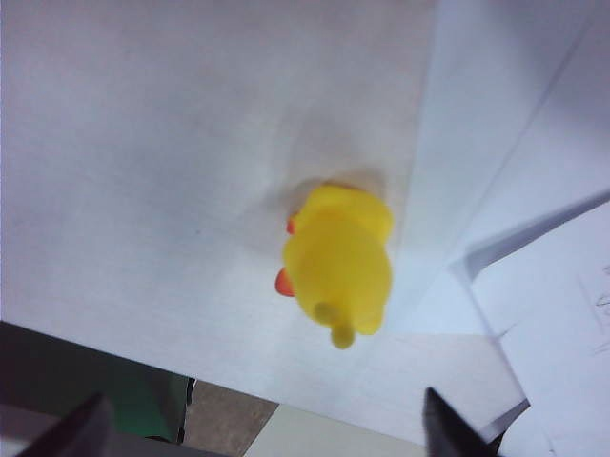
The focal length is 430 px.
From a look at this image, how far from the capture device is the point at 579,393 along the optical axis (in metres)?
0.230

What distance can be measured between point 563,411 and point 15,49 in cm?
30.0

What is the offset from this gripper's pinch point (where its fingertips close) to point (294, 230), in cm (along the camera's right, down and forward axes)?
(0.3, -3.6, 7.3)

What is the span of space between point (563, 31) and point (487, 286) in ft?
0.334

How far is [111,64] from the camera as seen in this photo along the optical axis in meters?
0.145

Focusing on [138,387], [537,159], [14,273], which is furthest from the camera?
[138,387]

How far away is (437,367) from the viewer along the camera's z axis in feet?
0.728

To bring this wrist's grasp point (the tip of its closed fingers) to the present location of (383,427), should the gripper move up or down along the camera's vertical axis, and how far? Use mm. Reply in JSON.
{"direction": "down", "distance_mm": 77}

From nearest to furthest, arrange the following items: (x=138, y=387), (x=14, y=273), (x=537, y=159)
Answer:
1. (x=537, y=159)
2. (x=14, y=273)
3. (x=138, y=387)

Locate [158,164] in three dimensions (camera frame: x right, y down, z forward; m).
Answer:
(-0.057, -0.024, 0.163)

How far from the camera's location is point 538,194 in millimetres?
172

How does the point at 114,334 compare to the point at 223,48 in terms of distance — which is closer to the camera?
the point at 223,48

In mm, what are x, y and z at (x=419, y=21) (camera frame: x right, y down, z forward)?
(35, -66, 140)

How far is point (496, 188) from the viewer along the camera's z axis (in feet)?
0.560

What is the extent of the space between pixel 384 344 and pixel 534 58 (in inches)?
5.43

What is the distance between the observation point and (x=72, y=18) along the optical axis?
0.138 meters

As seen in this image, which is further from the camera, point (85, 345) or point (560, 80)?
point (85, 345)

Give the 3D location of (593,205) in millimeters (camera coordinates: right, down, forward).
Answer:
(115, -9, 176)

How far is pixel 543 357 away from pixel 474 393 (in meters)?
0.041

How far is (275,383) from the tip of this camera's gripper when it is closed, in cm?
13.8

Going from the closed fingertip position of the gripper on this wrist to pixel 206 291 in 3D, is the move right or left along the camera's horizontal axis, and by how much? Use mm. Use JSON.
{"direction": "left", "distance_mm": 38}

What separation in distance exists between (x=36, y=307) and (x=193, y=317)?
70 millimetres

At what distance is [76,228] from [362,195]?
0.116 meters

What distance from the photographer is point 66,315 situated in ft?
0.655

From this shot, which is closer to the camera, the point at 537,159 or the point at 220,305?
the point at 537,159

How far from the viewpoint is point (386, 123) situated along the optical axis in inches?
6.17

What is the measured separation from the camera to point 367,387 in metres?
0.229
